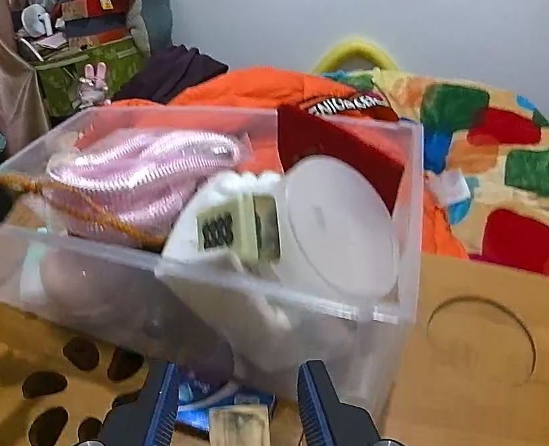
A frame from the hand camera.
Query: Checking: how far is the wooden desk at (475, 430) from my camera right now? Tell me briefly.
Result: Around 15.9 cm.
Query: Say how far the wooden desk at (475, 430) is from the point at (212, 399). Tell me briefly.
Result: I'd say 12.5 cm.
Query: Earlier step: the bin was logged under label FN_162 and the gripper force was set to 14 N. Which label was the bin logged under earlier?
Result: FN_162
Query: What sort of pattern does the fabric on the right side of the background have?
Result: It has irregular patches of colour, including red, green, blue and white, on a yellowish-tan background.
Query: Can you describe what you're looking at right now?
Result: A clear plastic bin holding a pink bundle, a round whitish lid-like item and other odds and ends sits on a wooden surface, with colourful fabric behind it and my dark gripper fingers at the bottom.
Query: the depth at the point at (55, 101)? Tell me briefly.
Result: Somewhere near 169.0 cm.
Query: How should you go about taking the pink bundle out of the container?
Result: Grip it gently from above and lift it slowly straight up, so it doesn't snag on the things next to it.
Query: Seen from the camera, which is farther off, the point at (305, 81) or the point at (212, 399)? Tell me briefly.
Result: The point at (305, 81) is the more distant one.
